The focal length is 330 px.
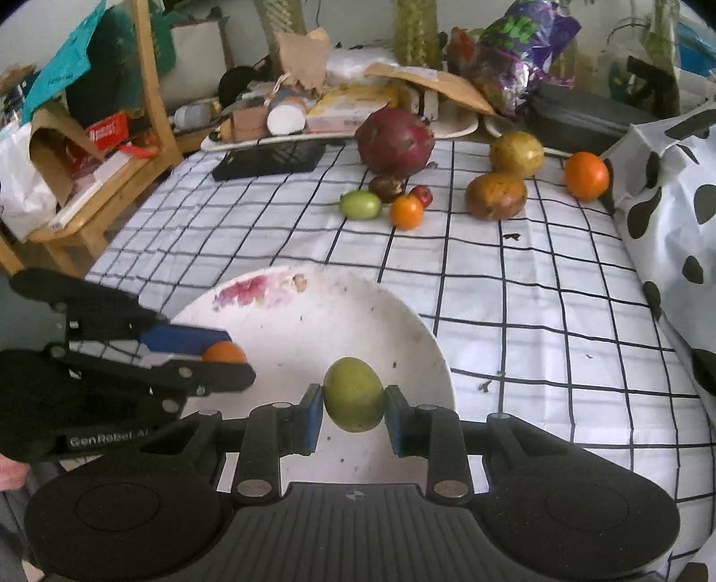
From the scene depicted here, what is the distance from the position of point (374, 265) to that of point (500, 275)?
0.098m

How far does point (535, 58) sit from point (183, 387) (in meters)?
0.504

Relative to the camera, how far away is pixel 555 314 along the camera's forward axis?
0.676 feet

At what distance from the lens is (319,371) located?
204 millimetres

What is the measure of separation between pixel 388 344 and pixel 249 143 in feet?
1.239

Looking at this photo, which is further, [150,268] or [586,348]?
[150,268]

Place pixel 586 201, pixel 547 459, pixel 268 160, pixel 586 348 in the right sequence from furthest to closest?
1. pixel 268 160
2. pixel 586 201
3. pixel 586 348
4. pixel 547 459

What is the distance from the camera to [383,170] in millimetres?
310

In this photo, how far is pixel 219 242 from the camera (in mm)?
311

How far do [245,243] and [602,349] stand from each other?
312 mm

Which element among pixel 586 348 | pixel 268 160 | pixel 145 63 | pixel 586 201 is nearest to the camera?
pixel 586 348

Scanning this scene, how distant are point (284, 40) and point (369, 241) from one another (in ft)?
1.224

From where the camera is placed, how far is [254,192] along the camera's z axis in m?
0.357

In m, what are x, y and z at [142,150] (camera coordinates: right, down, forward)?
(-0.527, -0.405, 0.646)

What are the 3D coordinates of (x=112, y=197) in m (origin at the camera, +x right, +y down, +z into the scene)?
(-0.569, -0.271, 0.607)

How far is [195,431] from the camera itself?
0.075 metres

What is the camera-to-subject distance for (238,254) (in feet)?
0.966

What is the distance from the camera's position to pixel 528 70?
1.003ft

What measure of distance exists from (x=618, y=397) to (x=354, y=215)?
25.4cm

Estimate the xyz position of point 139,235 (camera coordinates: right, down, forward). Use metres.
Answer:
(-0.269, -0.096, 0.353)

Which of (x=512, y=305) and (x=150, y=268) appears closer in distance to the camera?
(x=512, y=305)

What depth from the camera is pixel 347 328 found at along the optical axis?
0.701 feet

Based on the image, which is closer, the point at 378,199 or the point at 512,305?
the point at 512,305
